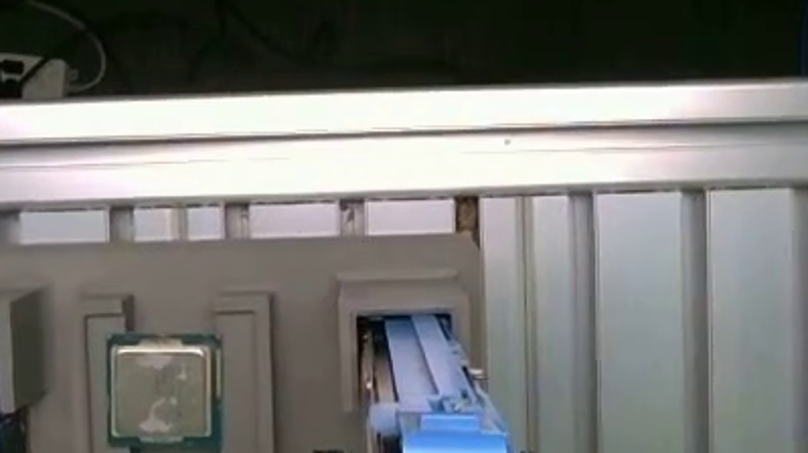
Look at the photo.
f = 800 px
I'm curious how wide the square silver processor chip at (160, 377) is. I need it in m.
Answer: 0.033
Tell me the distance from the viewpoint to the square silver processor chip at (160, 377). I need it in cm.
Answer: 25.6
